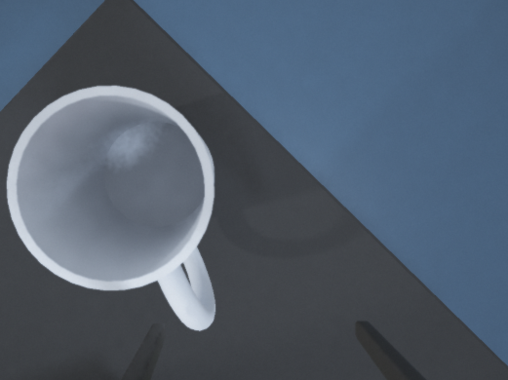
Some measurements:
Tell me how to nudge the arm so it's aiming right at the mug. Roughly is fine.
left by 7 centimetres; up by 4 centimetres
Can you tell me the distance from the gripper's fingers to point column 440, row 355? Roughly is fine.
16 centimetres
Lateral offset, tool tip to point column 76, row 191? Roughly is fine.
left by 8 centimetres
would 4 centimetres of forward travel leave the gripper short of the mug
yep
